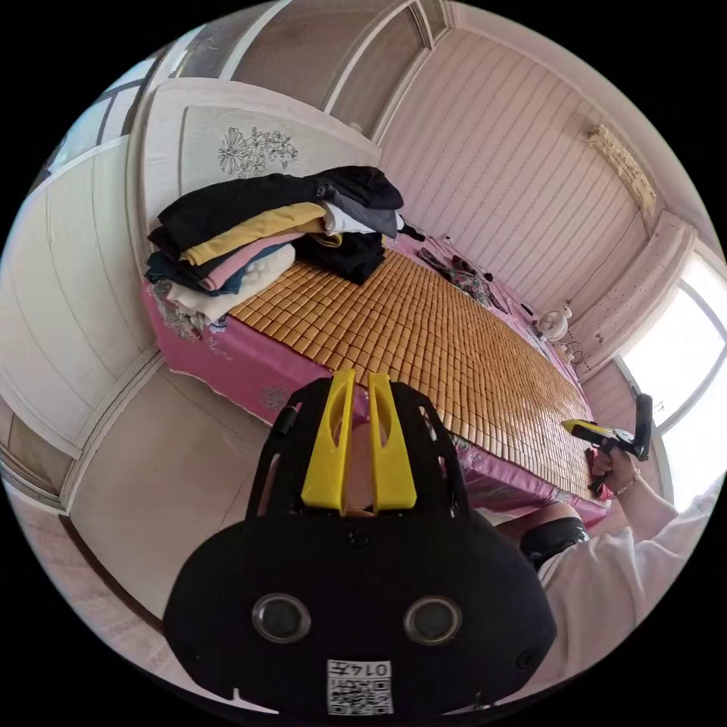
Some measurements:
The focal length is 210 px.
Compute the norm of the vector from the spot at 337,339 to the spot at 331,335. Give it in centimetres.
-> 1.7 cm.
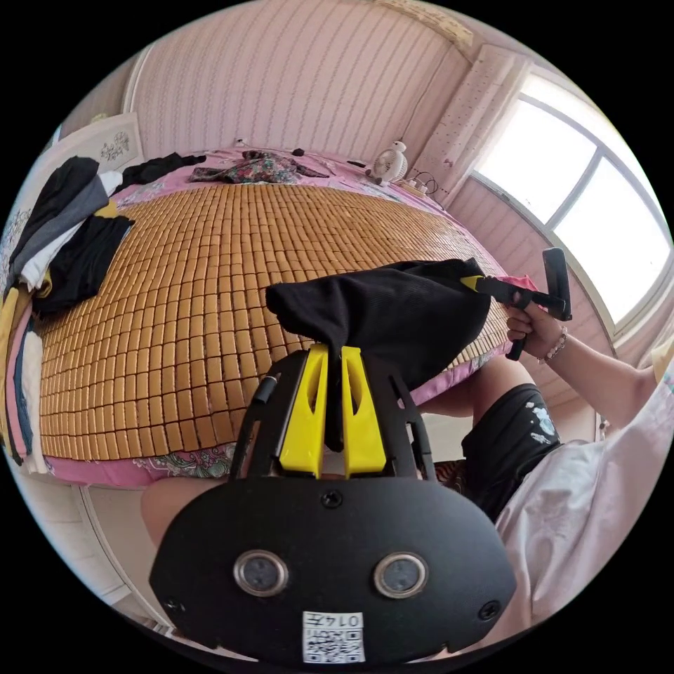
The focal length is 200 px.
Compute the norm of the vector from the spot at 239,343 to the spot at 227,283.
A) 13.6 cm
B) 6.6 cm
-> A
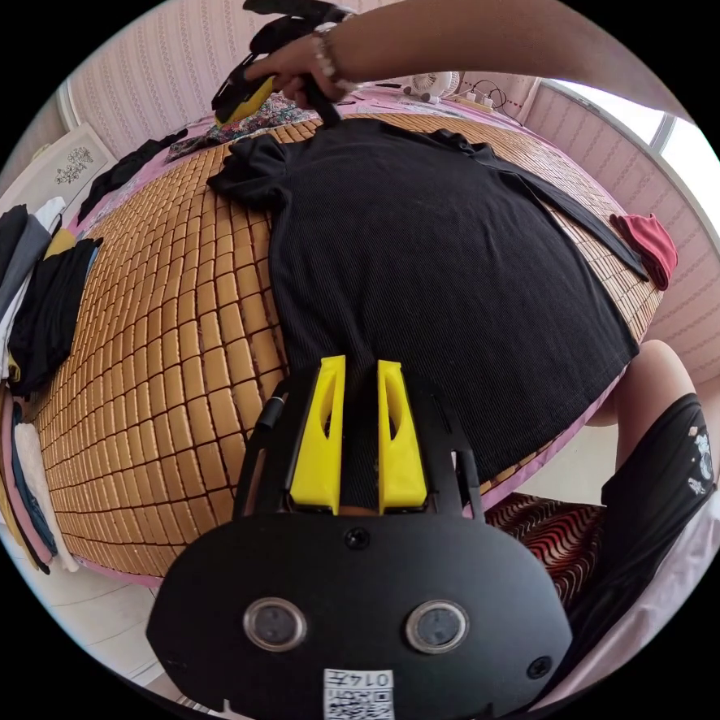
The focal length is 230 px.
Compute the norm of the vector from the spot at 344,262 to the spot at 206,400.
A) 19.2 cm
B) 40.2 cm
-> A
